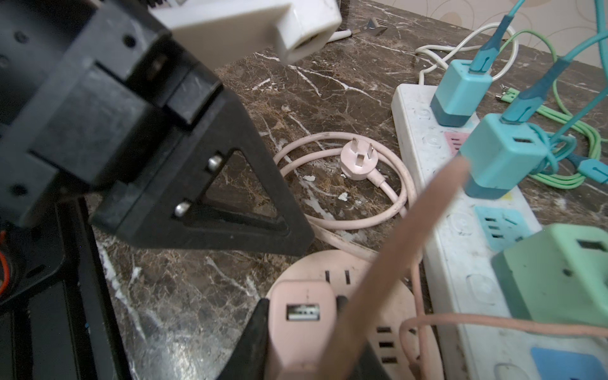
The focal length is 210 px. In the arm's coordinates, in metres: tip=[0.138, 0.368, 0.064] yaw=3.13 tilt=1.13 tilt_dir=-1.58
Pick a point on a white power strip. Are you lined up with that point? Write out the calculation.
White power strip: pixel (484, 352)
Going straight down, the gripper lands at: (301, 309)
Offset right in the picture ~ 0.094 m
Offset up in the picture ~ -0.015 m
Picture right, in the arm's axes = (cos(yaw), sin(yaw)) = (cos(3.13), sin(3.13)) = (-1.000, 0.012)
Picture up, in the arm's axes = (-sin(yaw), cos(yaw)) = (-0.012, -1.000)
Move = offset right * picture right + offset up * picture up = 0.094 * (-1.000, 0.012) + (-0.015) * (-0.012, -1.000) = (-0.094, 0.016) m
Target = tip + move = (0.138, 0.368) + (-0.094, 0.016) = (0.044, 0.384) m
Length of the move = sqrt((-0.094)**2 + 0.016**2) = 0.095 m
Lined up (within 0.02 m)? 0.095 >= 0.02, so no
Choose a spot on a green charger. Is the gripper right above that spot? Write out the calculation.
Green charger: pixel (552, 271)
Going straight down, the gripper lands at: (301, 309)
Offset right in the picture ~ 0.119 m
Offset up in the picture ~ 0.012 m
Picture right, in the arm's axes = (cos(yaw), sin(yaw)) = (cos(3.13), sin(3.13)) = (-1.000, 0.012)
Picture up, in the arm's axes = (-sin(yaw), cos(yaw)) = (-0.012, -1.000)
Move = offset right * picture right + offset up * picture up = 0.119 * (-1.000, 0.012) + 0.012 * (-0.012, -1.000) = (-0.119, -0.011) m
Target = tip + move = (0.138, 0.368) + (-0.119, -0.011) = (0.019, 0.357) m
Length of the move = sqrt((-0.119)**2 + (-0.011)**2) = 0.120 m
Lined up (within 0.02 m)? 0.120 >= 0.02, so no
